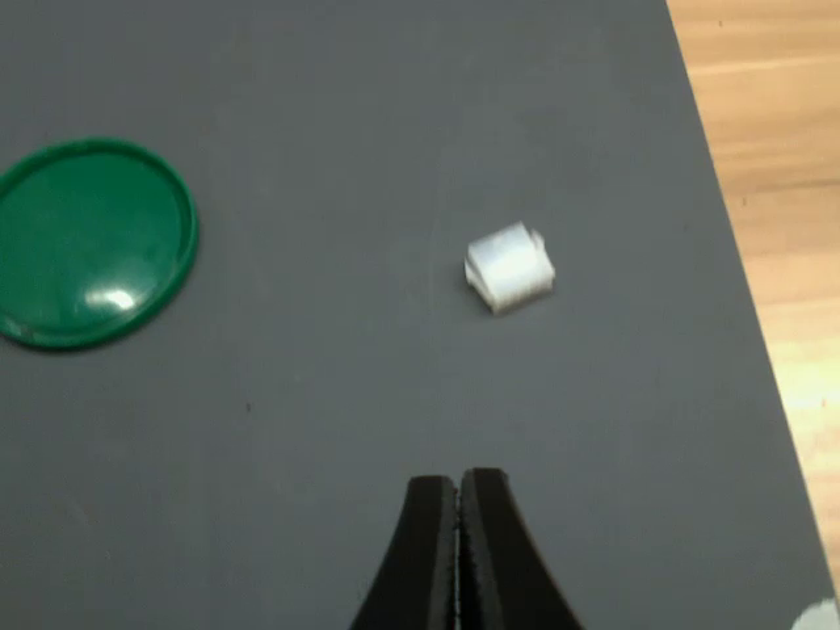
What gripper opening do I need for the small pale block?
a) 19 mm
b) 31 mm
b) 31 mm
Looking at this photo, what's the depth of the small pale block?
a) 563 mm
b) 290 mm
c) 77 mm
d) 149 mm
b) 290 mm
